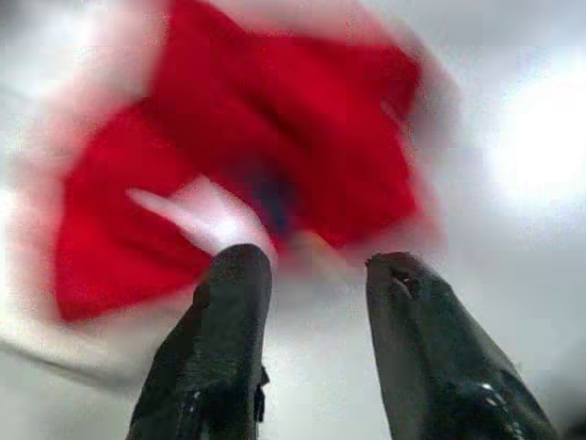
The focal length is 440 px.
range to the point at (460, 349) - 6 cm.
the point at (231, 327) depth value - 7 cm.
3D distance between the point at (460, 349) and the point at (234, 322) - 3 cm.
camera depth of the point at (234, 322) - 7 cm.
